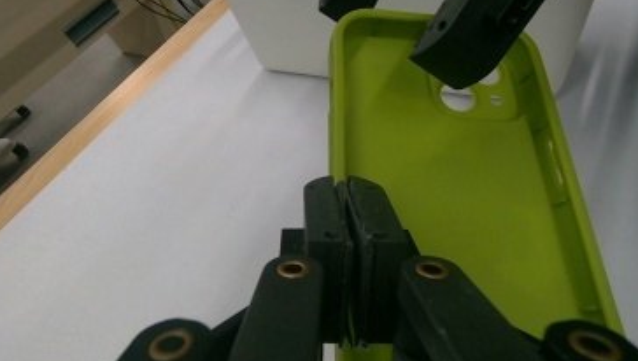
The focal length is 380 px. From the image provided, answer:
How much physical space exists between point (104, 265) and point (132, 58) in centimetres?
188.6

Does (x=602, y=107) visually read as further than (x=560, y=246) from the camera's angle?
Yes

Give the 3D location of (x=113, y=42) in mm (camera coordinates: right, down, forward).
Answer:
(-1132, -756, 2040)

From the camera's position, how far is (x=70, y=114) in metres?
1.690

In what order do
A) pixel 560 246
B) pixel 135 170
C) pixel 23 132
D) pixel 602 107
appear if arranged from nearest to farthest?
pixel 560 246
pixel 602 107
pixel 135 170
pixel 23 132

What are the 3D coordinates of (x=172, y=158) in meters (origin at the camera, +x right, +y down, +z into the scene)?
(-0.134, -0.020, 0.343)

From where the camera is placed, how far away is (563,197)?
4.20 inches

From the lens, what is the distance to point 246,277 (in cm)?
24.8

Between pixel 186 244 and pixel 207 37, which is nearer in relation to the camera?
pixel 186 244

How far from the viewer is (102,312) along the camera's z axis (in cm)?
26.0

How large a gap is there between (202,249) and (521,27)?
0.768 feet

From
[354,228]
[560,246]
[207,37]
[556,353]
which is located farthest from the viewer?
[207,37]

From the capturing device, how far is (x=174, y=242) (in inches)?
11.09

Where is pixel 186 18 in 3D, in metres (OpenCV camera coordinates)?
(-0.558, -0.681, 1.581)

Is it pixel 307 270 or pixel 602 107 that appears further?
pixel 602 107

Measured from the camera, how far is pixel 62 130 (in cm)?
163.4

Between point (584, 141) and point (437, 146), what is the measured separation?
0.608 ft

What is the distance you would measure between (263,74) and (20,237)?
27.4 centimetres

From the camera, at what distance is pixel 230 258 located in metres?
0.260

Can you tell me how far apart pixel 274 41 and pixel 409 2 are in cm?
13.3

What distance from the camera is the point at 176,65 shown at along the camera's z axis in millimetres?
447

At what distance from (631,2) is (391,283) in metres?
0.360

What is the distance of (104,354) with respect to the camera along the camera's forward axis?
0.239 meters
